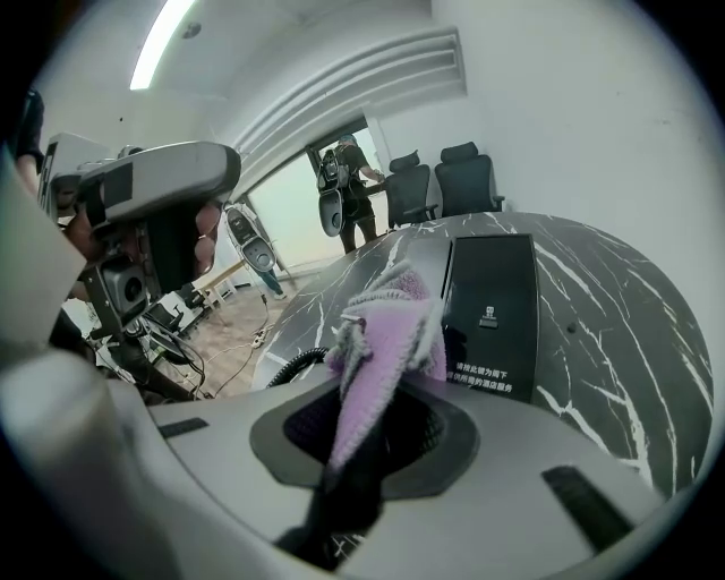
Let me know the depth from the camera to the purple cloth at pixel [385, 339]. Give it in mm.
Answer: Roughly 85 mm
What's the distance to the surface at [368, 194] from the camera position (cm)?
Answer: Roughly 205.1 cm
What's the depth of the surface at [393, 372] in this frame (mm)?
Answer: Roughly 71 mm
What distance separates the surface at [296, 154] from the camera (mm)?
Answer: Roughly 1902 mm
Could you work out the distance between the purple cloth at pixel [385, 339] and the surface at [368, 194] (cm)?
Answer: Roughly 232.0 cm
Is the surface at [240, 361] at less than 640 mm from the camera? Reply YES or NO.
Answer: NO
